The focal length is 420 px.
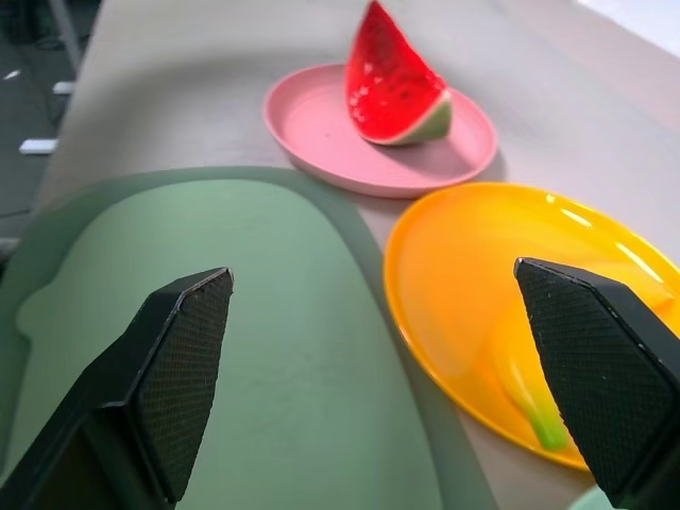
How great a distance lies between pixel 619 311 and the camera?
69 mm

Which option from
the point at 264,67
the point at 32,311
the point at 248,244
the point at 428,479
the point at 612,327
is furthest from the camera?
the point at 264,67

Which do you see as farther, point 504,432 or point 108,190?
point 108,190

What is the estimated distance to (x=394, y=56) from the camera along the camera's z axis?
32.2 centimetres

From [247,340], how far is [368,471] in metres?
0.086

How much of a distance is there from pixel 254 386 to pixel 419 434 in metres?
0.080

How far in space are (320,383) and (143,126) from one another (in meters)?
0.266

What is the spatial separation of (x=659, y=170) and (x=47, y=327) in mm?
493

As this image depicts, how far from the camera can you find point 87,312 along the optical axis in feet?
0.710

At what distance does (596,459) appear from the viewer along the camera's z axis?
7.2 centimetres

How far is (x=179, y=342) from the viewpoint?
70 mm

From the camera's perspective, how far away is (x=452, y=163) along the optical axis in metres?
0.341

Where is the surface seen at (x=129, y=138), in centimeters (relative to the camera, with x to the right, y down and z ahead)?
(-16.4, -9.2, 33.3)

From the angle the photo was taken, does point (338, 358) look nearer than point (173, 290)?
No

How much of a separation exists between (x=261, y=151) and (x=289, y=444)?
0.750 ft

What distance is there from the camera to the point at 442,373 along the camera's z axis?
0.675 feet

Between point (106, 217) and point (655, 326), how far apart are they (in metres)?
0.281

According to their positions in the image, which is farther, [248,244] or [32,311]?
[248,244]

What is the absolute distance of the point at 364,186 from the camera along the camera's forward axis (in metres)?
0.290

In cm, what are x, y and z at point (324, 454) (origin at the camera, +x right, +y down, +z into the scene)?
(-0.4, 8.8, 18.4)

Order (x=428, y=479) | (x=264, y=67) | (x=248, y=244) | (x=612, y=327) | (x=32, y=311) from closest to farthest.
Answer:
1. (x=612, y=327)
2. (x=428, y=479)
3. (x=32, y=311)
4. (x=248, y=244)
5. (x=264, y=67)

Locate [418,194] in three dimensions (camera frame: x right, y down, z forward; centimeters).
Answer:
(5.9, -4.2, 29.9)

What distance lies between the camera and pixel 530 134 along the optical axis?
0.404 m
